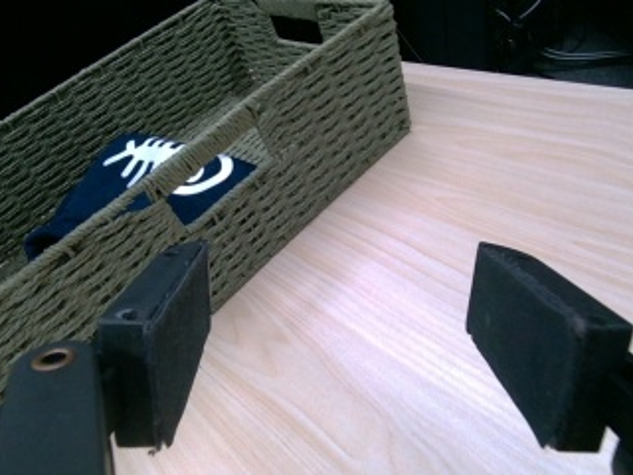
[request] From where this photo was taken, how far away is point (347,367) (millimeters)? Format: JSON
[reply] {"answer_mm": 269}
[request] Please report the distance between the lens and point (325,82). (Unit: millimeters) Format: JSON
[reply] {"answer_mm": 320}
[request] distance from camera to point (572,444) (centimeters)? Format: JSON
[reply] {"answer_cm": 7.2}
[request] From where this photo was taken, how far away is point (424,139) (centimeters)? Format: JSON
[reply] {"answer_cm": 40.0}
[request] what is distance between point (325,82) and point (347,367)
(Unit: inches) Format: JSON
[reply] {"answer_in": 8.0}
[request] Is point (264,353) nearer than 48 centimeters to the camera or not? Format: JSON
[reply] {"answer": true}
